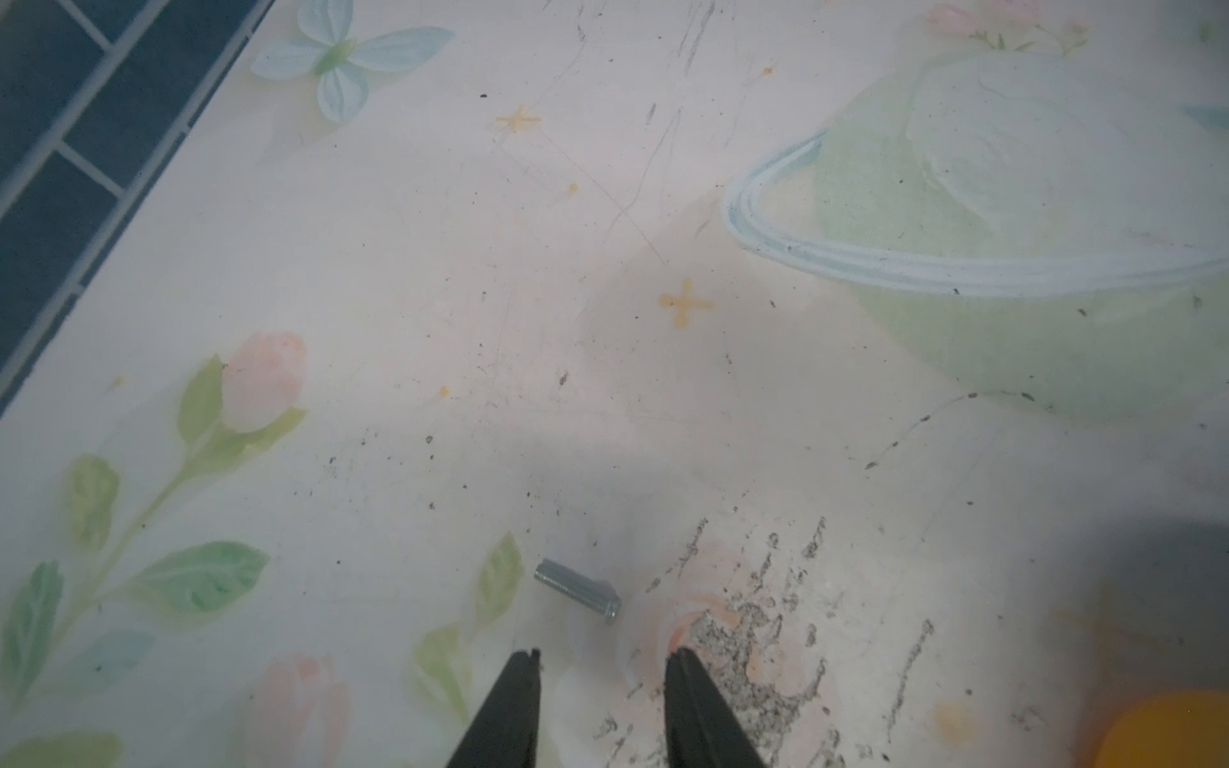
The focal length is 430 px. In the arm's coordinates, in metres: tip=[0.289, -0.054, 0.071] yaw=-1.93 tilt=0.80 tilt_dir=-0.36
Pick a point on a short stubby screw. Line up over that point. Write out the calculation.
Short stubby screw: at (577, 591)
Spot straight below the gripper: (602, 622)
Error right in the picture ≈ -0.009 m
Error up in the picture ≈ 0.009 m
Picture right, in the arm's axes = (cos(yaw), sin(yaw)) = (cos(-1.93), sin(-1.93)) = (-0.352, -0.936)
Picture up, in the arm's axes = (-sin(yaw), cos(yaw)) = (0.936, -0.352)
Move = error right × picture right + error up × picture up = -0.009 × (-0.352, -0.936) + 0.009 × (0.936, -0.352) = (0.012, 0.005) m
Target = tip + move = (0.289, -0.054) + (0.012, 0.005) = (0.301, -0.049) m
Length of the move = √(0.012² + 0.005²) = 0.013 m
Lined up before moving (within 0.02 m)? 0.013 < 0.02, so yes
